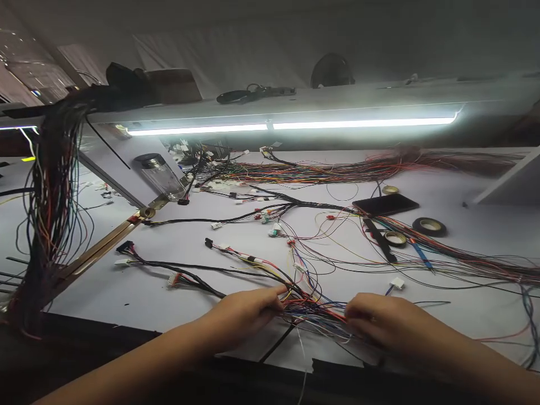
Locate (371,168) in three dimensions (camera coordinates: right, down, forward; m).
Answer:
(0.385, -0.175, 0.650)

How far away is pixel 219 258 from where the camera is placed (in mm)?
410

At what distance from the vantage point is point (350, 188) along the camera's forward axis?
0.577 meters

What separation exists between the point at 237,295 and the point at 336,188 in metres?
0.485

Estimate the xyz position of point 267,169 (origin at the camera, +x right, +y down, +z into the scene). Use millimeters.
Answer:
(-6, -178, 716)

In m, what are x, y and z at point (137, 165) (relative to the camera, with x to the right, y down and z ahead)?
(-0.379, -0.144, 0.531)

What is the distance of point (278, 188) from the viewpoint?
0.622 meters

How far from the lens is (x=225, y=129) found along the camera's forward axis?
304mm

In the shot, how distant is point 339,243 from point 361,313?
0.185m

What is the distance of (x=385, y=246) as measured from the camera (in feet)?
1.271

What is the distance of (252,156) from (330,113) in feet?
2.281

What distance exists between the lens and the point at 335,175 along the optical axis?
25.49 inches

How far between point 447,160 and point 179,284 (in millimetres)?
983

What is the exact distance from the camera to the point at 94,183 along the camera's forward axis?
833mm

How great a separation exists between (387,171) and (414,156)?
0.592 ft

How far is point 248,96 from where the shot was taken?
1.012 ft

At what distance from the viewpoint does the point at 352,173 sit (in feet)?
2.101
